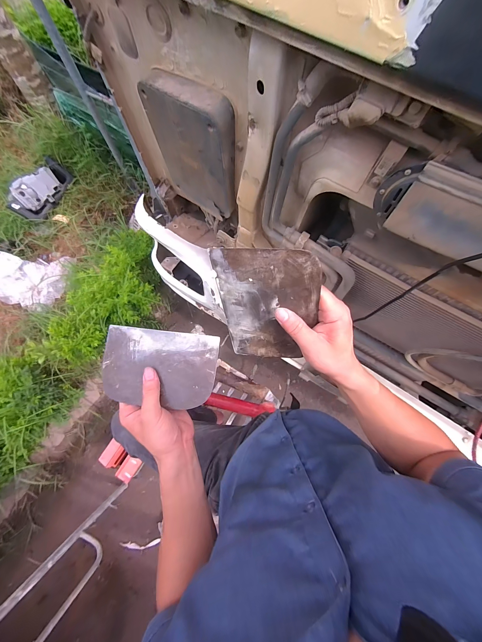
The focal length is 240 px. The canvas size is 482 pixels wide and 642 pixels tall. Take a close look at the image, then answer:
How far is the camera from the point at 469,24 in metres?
0.217

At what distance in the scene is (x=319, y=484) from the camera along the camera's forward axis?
30.7 cm

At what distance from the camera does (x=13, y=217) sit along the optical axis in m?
2.078

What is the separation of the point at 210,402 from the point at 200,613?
0.885 metres

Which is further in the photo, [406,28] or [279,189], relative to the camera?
[279,189]

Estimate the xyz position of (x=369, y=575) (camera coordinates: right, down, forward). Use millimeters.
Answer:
(93, 185, 176)

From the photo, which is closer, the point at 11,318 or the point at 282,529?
the point at 282,529

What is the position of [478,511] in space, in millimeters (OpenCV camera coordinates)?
(200, 161, 204)

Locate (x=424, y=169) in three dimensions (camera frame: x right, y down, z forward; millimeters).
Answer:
(259, -214, 342)

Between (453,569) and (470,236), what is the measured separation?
1.314ft

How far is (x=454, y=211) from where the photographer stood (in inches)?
13.78

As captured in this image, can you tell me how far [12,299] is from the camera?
6.777 feet

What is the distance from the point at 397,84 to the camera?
0.913 feet

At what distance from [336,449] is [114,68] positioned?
1002mm

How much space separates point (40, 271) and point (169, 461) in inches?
101.81

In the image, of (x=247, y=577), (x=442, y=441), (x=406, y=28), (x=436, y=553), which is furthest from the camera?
(x=442, y=441)

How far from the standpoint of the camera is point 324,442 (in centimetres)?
42.2

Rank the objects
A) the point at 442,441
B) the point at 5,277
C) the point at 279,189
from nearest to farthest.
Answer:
the point at 442,441
the point at 279,189
the point at 5,277

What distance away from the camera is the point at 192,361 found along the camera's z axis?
33.9 centimetres

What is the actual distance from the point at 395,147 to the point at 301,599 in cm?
57.7

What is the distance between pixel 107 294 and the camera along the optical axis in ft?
5.727

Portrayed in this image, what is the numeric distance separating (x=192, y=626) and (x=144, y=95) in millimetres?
845

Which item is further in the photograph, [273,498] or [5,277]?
[5,277]
